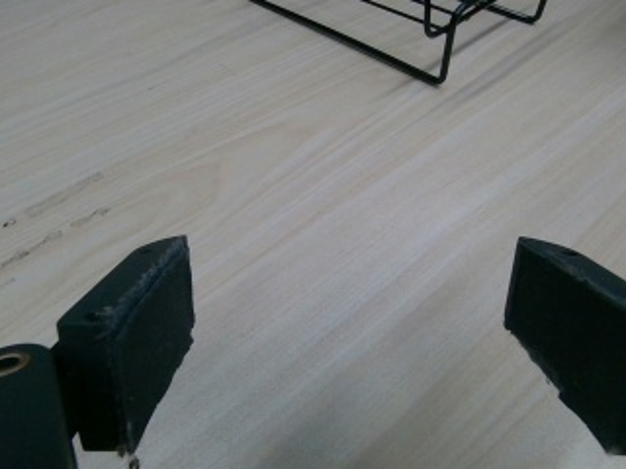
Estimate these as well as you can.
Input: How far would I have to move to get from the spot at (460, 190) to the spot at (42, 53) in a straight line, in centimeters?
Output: 30.9 centimeters
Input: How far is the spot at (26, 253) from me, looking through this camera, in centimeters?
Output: 19.8 centimeters
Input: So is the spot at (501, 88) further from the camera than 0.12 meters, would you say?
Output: yes
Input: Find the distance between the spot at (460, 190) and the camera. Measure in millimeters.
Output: 206 millimeters
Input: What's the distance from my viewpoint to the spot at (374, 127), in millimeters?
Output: 236 millimeters
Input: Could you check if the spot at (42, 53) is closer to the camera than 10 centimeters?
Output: no
